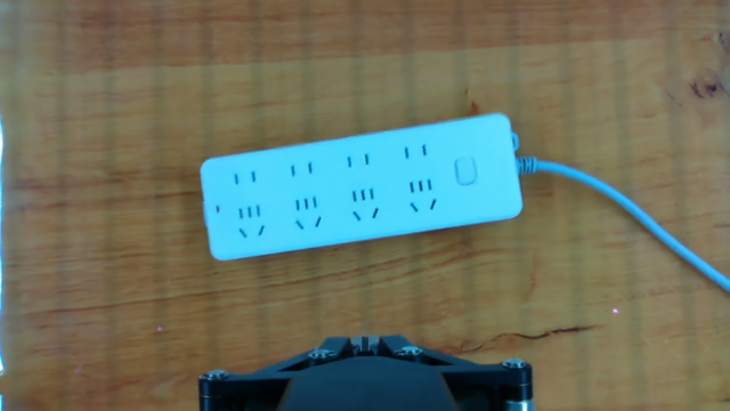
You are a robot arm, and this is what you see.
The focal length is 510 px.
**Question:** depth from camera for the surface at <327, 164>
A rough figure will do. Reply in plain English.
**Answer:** By my estimate, the surface at <327, 164> is 37 centimeters from the camera.

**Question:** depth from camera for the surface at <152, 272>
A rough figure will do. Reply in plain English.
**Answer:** By my estimate, the surface at <152, 272> is 40 centimeters from the camera.

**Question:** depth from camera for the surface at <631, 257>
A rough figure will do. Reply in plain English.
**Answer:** By my estimate, the surface at <631, 257> is 38 centimeters from the camera.

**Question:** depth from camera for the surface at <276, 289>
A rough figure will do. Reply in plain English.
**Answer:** By my estimate, the surface at <276, 289> is 39 centimeters from the camera.

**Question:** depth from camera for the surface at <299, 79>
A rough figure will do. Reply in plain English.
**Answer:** By my estimate, the surface at <299, 79> is 40 centimeters from the camera.

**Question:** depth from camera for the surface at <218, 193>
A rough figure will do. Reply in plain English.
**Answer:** By my estimate, the surface at <218, 193> is 37 centimeters from the camera.

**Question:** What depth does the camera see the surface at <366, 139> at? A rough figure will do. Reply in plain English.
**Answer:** The surface at <366, 139> lies at roughly 37 centimeters from the camera.

